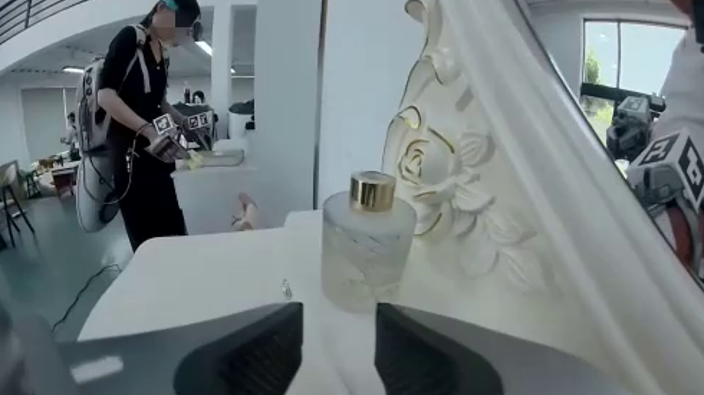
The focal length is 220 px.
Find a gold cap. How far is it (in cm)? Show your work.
Pixel: (372, 188)
Opposite edges: (349, 191), (394, 191)
Size in the image = 394 − 349 = 45 px
Real size ≈ 3.2 cm
Distance = focal length × real size / size in the image = 220 × 3.2 / 45 = 15.6 cm
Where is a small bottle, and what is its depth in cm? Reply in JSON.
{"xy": [368, 227], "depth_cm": 15.1}
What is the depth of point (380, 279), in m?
0.167
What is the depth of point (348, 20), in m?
0.519
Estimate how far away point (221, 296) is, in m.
0.300
